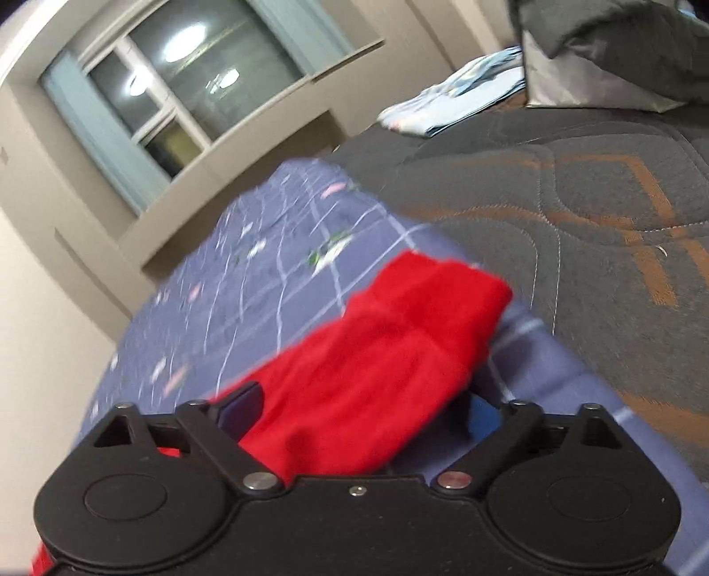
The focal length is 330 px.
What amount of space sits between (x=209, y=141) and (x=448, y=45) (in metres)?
1.668

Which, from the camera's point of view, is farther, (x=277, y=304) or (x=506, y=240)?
(x=277, y=304)

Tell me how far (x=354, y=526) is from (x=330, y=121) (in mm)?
1790

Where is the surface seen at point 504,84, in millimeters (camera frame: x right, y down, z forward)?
(328, -502, 577)

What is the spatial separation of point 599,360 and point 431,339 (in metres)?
0.094

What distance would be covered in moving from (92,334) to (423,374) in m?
2.215

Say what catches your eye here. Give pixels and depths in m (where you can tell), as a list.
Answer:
- window [186,75]
- grey quilted mattress [576,213]: 0.217 m
- red pants [377,355]

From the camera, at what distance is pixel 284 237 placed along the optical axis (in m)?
0.469

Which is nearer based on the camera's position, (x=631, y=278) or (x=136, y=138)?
(x=631, y=278)

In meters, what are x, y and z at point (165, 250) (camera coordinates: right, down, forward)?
(-1.169, -0.325, 1.723)

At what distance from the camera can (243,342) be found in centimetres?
30.9

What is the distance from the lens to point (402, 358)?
0.125m

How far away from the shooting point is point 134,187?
1690 mm

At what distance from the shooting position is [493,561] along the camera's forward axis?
0.035m

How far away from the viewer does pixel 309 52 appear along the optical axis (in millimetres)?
1599

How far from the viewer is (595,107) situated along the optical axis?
308 millimetres

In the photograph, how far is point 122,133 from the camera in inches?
59.62

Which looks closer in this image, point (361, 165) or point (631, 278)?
point (631, 278)
